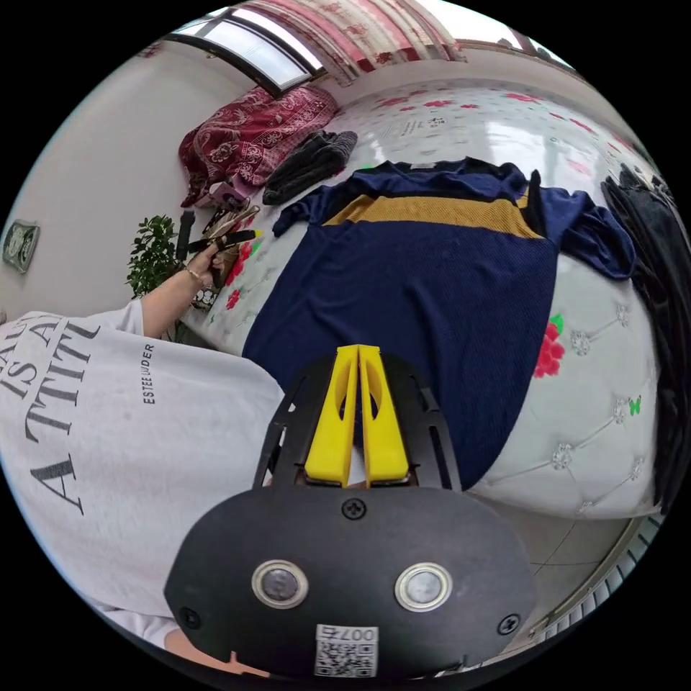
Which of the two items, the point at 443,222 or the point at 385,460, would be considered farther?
the point at 443,222

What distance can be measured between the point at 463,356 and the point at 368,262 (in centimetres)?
27.9

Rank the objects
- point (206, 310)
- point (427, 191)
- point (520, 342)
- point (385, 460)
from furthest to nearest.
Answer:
point (206, 310)
point (427, 191)
point (520, 342)
point (385, 460)

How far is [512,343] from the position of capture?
248mm

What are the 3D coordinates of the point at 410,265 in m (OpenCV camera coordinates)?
(0.126, -0.171, 0.367)

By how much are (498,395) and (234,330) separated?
758 millimetres

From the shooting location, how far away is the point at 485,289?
28.5cm

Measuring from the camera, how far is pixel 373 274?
1.326 ft

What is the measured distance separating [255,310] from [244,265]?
0.326 m

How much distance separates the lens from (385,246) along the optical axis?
1.339 ft

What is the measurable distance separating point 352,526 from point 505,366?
31.5 cm

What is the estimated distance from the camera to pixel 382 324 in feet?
1.192

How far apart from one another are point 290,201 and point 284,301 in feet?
1.959

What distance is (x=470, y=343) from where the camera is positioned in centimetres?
28.2

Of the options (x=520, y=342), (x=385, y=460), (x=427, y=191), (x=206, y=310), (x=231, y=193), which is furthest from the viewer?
(x=231, y=193)

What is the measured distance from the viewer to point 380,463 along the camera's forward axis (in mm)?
62

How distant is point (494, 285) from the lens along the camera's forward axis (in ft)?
0.907

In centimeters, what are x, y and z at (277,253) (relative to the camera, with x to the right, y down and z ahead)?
(-24.8, -35.5, 65.1)

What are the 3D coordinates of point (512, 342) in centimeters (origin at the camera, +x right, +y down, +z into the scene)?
(25.4, -1.6, 24.8)

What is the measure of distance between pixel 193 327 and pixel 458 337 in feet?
4.077

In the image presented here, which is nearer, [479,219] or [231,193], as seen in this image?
[479,219]

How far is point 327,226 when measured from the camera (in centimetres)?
53.3

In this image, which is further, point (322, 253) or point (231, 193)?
point (231, 193)
